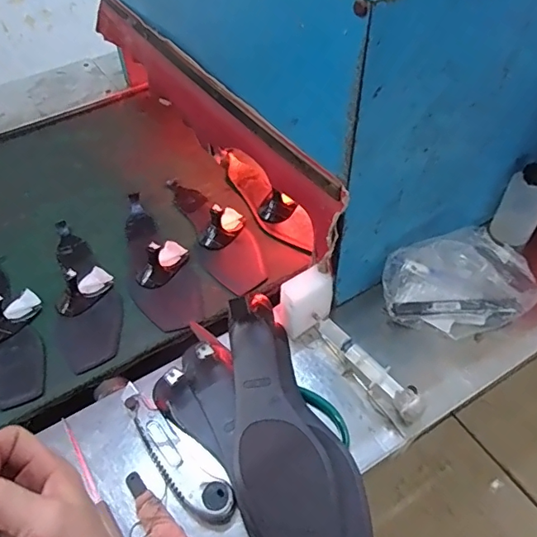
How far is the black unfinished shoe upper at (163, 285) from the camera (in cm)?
64.2
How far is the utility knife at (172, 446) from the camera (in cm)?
46.1
